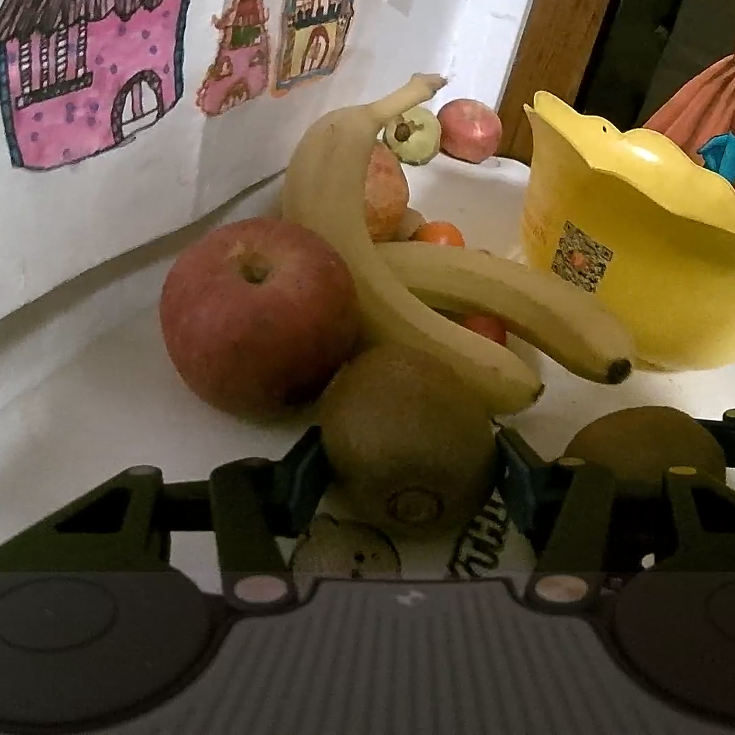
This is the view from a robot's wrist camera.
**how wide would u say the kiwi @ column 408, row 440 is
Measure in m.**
0.045 m

